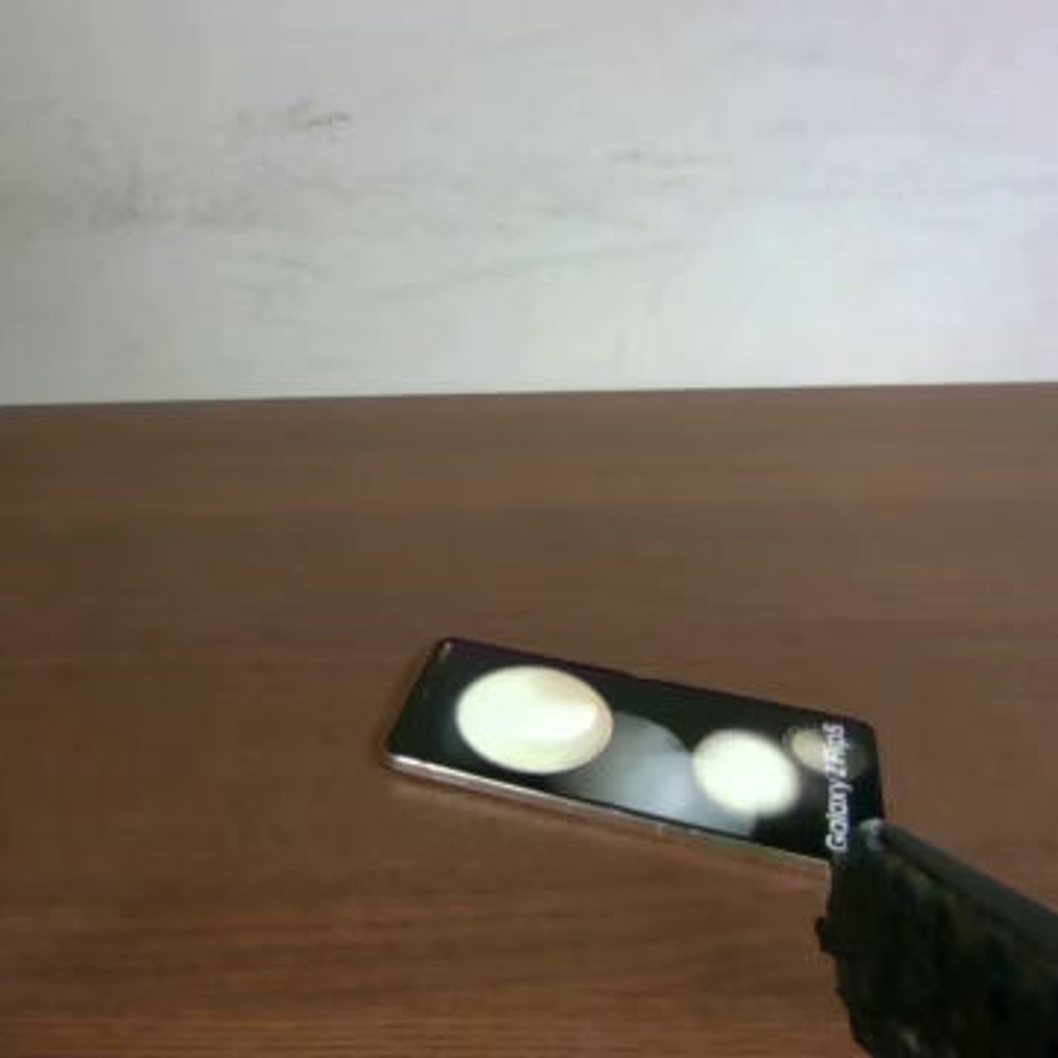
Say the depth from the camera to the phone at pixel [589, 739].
13 inches, roughly.
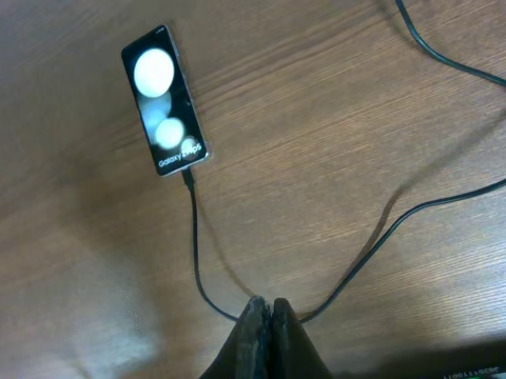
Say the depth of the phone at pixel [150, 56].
16 inches, roughly.
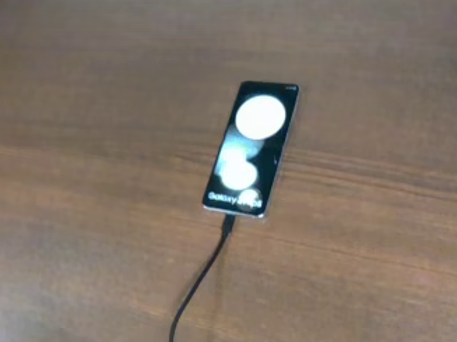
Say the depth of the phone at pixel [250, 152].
20 inches, roughly.
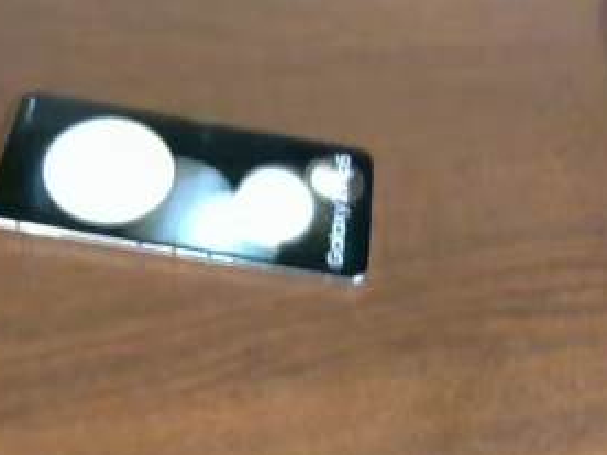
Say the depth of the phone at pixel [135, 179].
12 inches, roughly.
